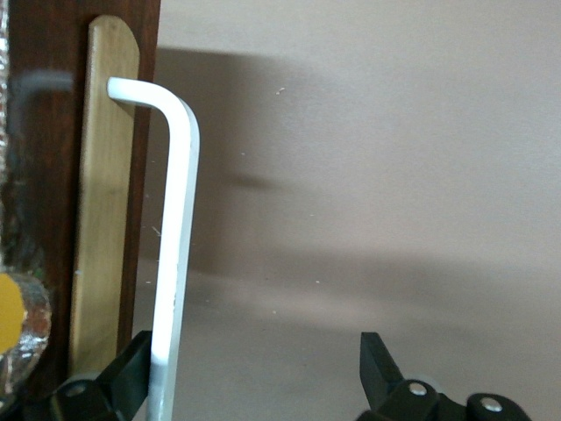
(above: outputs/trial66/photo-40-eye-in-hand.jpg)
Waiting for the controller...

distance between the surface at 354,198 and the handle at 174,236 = 16.8 cm
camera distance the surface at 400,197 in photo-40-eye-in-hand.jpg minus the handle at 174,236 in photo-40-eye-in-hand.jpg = 13.4 cm
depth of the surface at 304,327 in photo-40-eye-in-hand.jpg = 27.7 cm
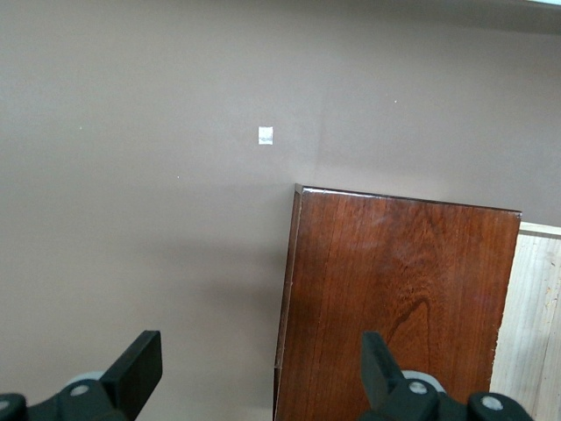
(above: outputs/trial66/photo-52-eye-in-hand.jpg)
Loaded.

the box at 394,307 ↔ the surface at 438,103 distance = 37.5 cm
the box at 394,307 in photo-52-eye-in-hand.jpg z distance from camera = 39.8 cm
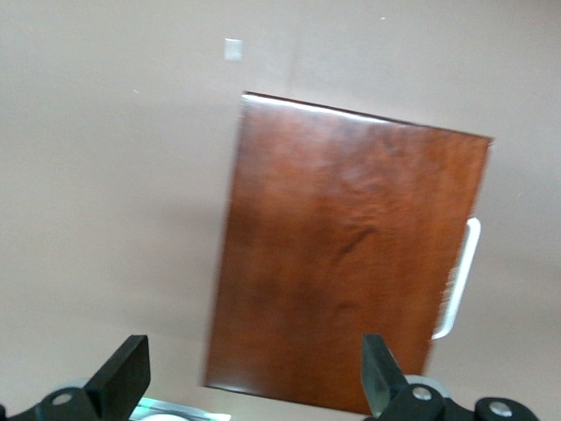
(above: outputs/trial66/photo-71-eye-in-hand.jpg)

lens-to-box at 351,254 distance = 39.1 cm
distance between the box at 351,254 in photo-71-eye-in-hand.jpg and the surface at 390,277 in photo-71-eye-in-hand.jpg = 5.2 cm
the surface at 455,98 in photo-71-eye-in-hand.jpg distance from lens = 55.5 cm
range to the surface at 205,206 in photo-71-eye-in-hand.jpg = 59.9 cm
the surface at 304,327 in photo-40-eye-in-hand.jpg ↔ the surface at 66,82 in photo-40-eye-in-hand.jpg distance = 23.2 cm
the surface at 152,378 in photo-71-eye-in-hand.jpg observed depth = 66.9 cm
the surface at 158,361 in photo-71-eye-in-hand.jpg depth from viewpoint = 66.2 cm
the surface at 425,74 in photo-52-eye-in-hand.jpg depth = 57.3 cm
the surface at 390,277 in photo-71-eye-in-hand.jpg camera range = 39.6 cm
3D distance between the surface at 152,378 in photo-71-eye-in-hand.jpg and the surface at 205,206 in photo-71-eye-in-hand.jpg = 34.9 cm
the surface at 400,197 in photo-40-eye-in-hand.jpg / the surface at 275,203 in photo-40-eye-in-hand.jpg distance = 9.5 cm
